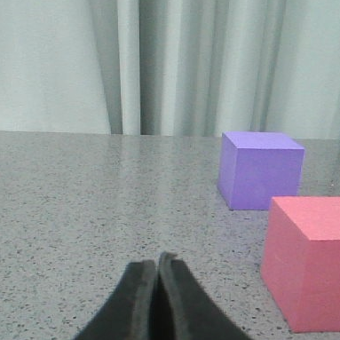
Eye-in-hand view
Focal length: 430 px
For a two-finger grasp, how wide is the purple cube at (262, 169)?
8.0 centimeters
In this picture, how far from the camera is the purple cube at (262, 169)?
38.9 centimeters
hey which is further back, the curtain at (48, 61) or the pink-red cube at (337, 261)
the curtain
